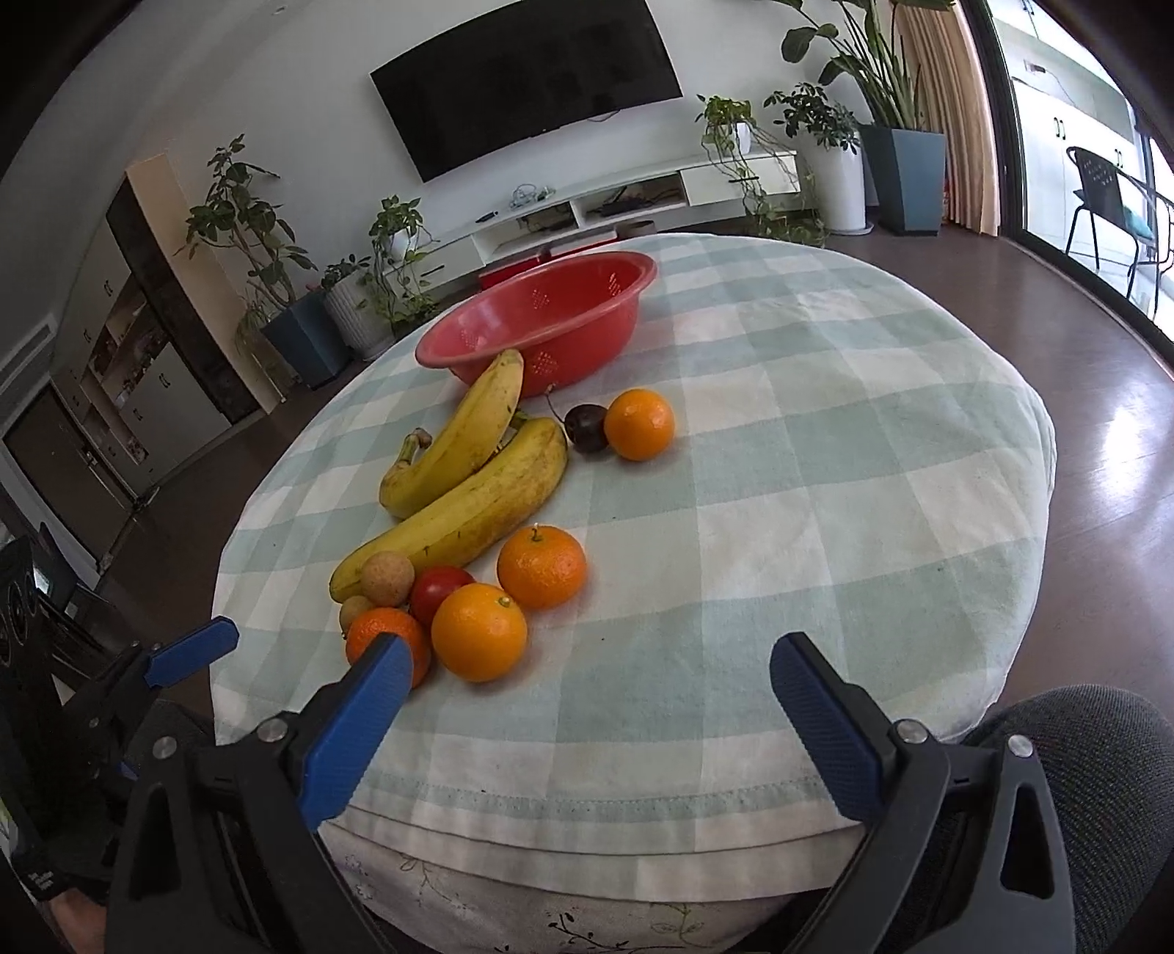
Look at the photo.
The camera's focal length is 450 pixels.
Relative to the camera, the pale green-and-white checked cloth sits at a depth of 18.2 cm.
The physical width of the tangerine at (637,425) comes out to 3.7 cm.
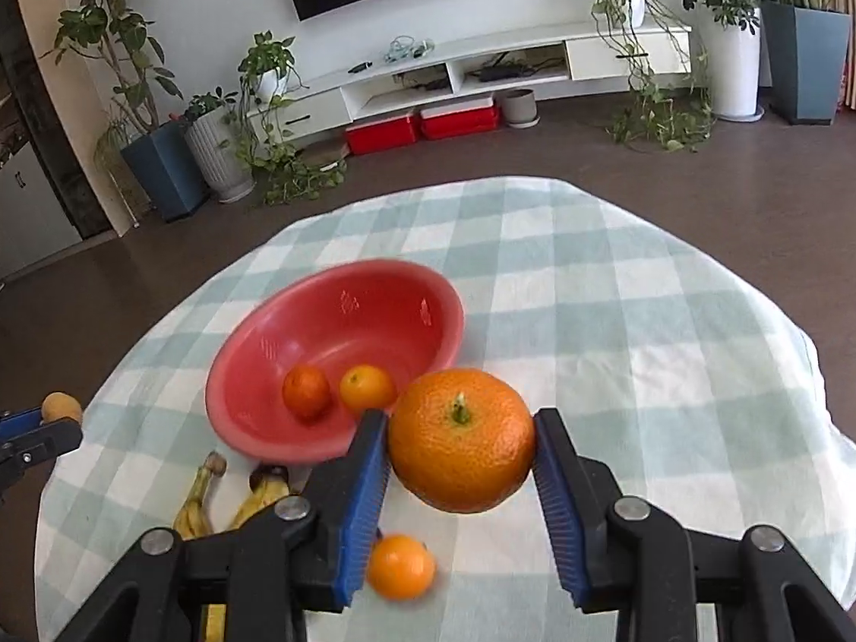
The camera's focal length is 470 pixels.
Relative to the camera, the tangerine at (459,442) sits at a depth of 10.3 cm.
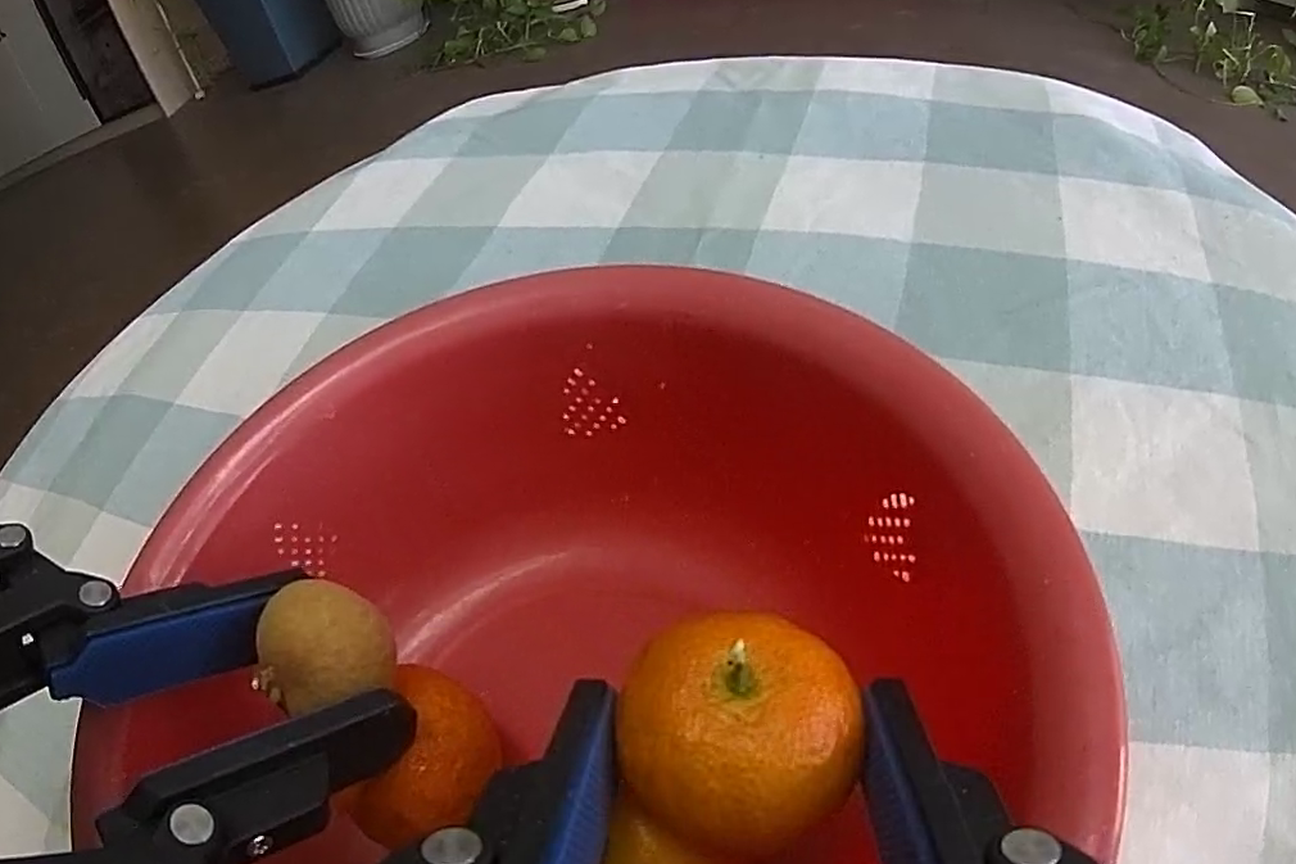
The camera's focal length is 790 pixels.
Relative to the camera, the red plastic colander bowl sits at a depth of 18.9 cm.
